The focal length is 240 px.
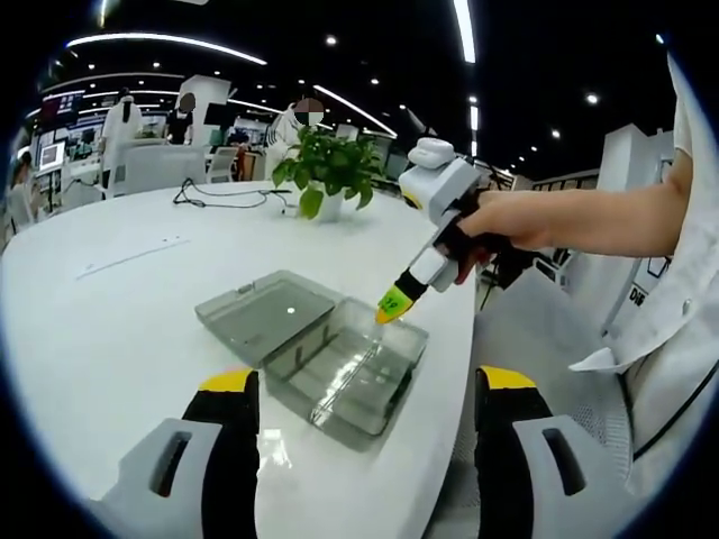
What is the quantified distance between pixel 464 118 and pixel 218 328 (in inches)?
210.59

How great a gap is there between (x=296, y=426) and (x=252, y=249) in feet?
1.225

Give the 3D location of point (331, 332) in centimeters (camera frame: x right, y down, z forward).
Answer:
(-4.1, 8.1, 28.8)

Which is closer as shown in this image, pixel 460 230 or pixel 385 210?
pixel 460 230

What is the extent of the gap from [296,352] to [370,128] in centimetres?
581.4

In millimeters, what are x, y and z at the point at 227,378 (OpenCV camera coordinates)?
(-55, 44, 76)

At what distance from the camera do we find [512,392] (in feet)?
0.254

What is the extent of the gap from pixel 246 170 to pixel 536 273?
16.039 feet

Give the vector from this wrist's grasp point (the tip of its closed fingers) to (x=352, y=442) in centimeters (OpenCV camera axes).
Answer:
(-1.5, 9.8, 5.5)

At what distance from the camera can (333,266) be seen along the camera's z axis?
478 mm

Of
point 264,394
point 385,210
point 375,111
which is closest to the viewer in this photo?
point 264,394

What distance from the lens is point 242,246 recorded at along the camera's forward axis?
0.451 meters

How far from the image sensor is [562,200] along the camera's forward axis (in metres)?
0.156

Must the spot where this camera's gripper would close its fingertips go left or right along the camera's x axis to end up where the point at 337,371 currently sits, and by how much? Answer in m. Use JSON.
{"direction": "left", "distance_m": 0.034}

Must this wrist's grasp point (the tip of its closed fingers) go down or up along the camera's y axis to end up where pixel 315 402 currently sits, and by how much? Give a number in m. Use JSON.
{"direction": "down", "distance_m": 0.043}

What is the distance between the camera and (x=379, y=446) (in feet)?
0.565

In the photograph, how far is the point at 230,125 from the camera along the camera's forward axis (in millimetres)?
2898

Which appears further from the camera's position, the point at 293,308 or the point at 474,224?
the point at 293,308

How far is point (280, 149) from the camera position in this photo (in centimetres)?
133.5

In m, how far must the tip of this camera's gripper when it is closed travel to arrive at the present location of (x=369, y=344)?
0.188

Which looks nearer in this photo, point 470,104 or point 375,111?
point 470,104

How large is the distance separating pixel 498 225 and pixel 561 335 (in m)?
0.187

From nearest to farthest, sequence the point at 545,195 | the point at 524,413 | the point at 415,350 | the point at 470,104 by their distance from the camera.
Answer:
the point at 524,413, the point at 545,195, the point at 415,350, the point at 470,104

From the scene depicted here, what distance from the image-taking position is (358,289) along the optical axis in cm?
42.6

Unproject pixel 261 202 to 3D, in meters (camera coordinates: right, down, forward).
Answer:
(-0.382, -0.243, 0.792)

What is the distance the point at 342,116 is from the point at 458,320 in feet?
19.045

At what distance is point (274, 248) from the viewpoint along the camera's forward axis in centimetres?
48.1
